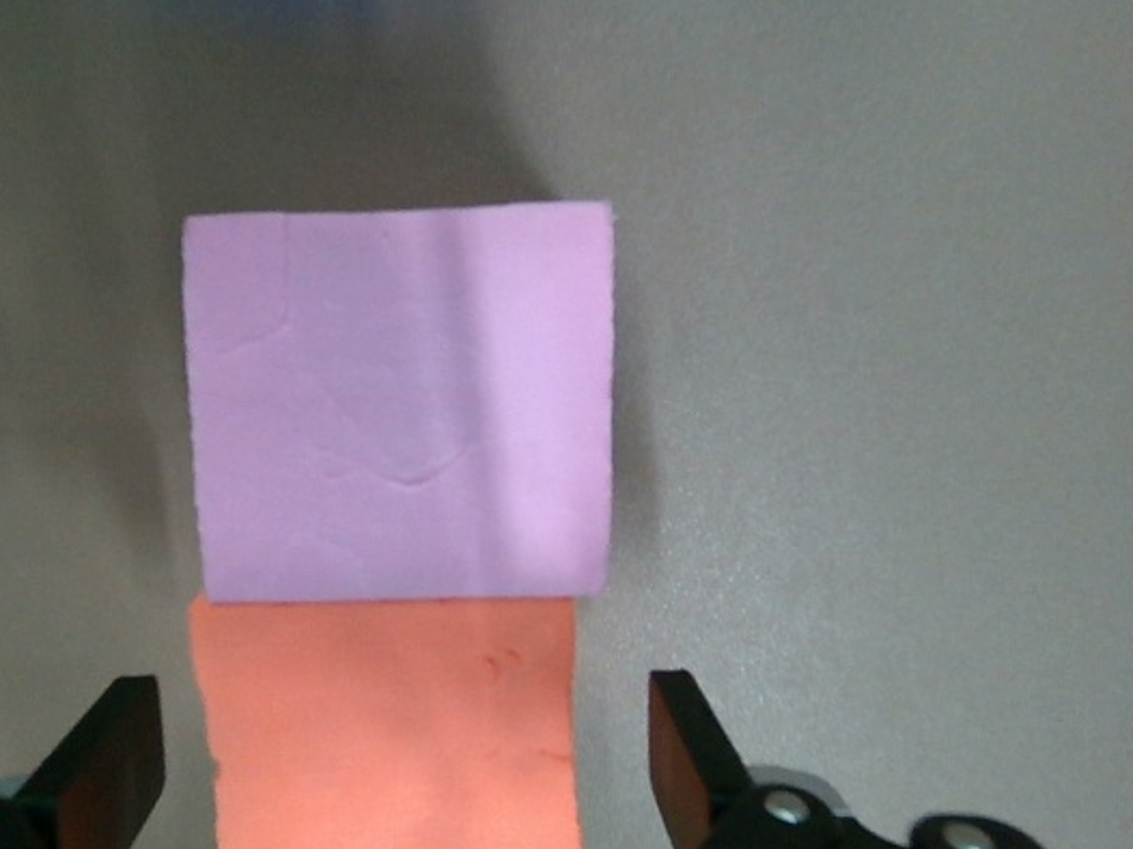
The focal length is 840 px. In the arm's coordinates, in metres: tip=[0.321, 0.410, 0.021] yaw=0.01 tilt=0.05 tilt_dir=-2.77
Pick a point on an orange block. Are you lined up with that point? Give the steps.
Orange block: pixel (388, 744)
Where the gripper would land: (407, 684)
Offset right in the picture ~ 0.000 m
Offset up in the picture ~ 0.007 m, after correcting for the viewing angle (in raw pixels, the point is below the landing spot)
Picture right, in the arm's axes = (cos(yaw), sin(yaw)) = (cos(0.01), sin(0.01)) = (1.000, 0.010)
Picture up, in the arm's axes = (-sin(yaw), cos(yaw)) = (-0.010, 1.000)
Move = offset right * picture right + offset up * picture up = 0.000 * (1.000, 0.010) + 0.007 * (-0.010, 1.000) = (0.000, 0.007) m
New position = tip + move = (0.321, 0.410) + (0.000, 0.007) = (0.321, 0.417) m
Length of the move = sqrt(0.000**2 + 0.007**2) = 0.007 m
Lined up (within 0.02 m)? 0.007 < 0.02, so yes
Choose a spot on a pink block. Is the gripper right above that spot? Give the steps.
Pink block: pixel (399, 399)
Where the gripper would land: (407, 684)
Offset right in the picture ~ 0.003 m
Offset up in the picture ~ 0.062 m
Picture right, in the arm's axes = (cos(yaw), sin(yaw)) = (cos(0.01), sin(0.01)) = (1.000, 0.010)
Picture up, in the arm's axes = (-sin(yaw), cos(yaw)) = (-0.010, 1.000)
Move = offset right * picture right + offset up * picture up = 0.003 * (1.000, 0.010) + 0.062 * (-0.010, 1.000) = (0.002, 0.062) m
New position = tip + move = (0.321, 0.410) + (0.002, 0.062) = (0.323, 0.472) m
Length of the move = sqrt(0.002**2 + 0.062**2) = 0.062 m
Lined up (within 0.02 m)? 0.062 >= 0.02, so no
